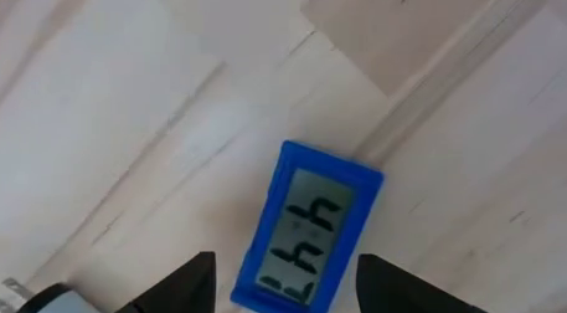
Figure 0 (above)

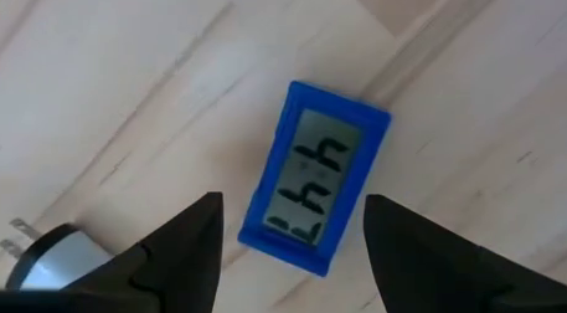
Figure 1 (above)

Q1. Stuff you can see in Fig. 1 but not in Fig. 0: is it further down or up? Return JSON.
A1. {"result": "down"}

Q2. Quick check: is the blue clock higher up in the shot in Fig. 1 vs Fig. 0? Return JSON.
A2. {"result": "yes"}

